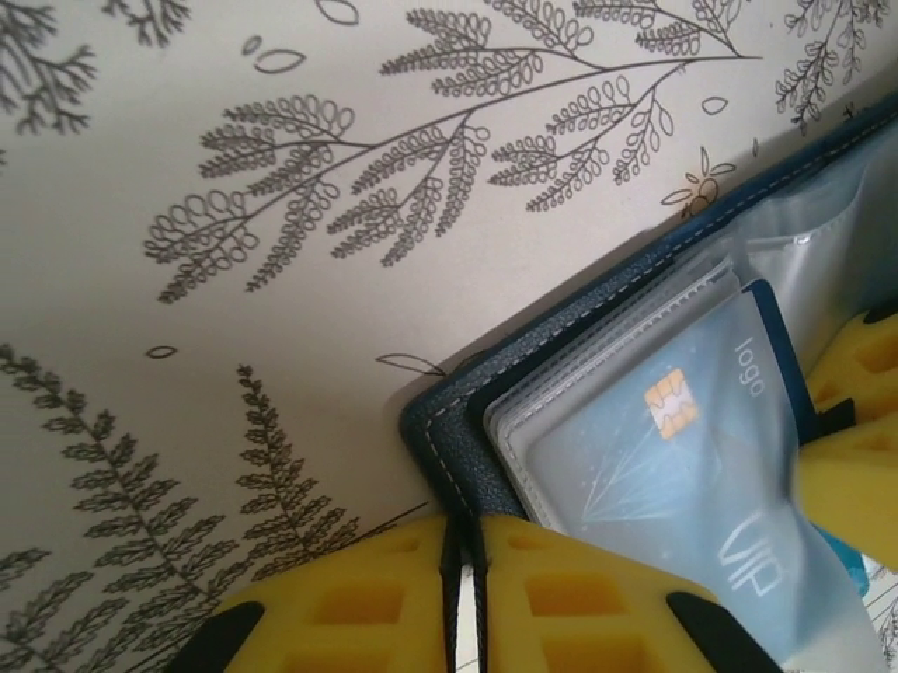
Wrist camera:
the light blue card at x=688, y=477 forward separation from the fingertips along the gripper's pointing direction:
1.1 cm
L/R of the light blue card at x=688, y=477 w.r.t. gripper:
Right
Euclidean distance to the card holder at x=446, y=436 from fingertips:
2.1 cm
